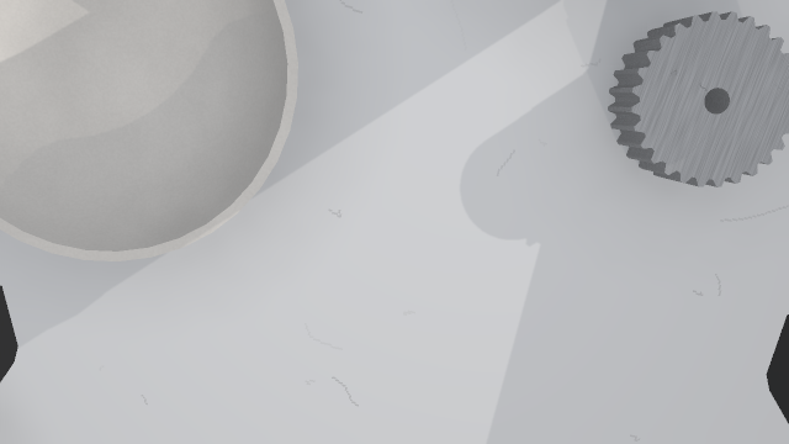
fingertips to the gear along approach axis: 134 millimeters
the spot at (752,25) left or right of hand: right
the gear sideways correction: 82 millimeters right
